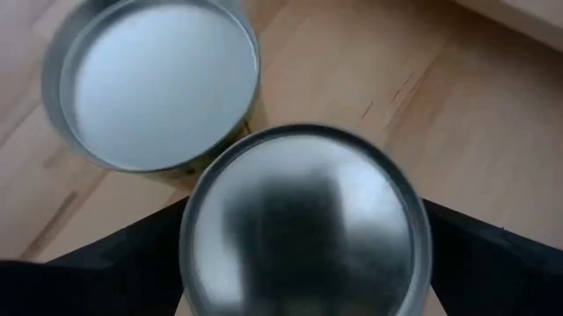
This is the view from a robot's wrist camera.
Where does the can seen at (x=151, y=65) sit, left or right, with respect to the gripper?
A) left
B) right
A
